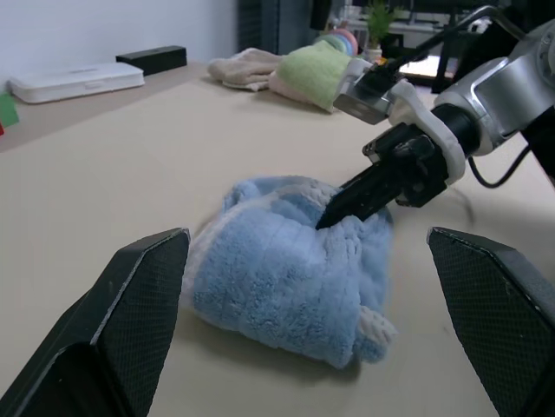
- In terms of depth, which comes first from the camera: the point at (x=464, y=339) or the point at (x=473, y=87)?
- The point at (x=464, y=339).
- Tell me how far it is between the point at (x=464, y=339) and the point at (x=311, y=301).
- About 0.093 m.
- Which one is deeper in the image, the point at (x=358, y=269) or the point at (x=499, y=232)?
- The point at (x=499, y=232).
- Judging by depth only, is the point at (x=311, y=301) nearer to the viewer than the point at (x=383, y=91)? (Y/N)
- Y.
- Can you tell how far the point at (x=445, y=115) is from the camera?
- About 0.252 m.
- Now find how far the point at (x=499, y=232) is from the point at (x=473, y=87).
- About 0.126 m.
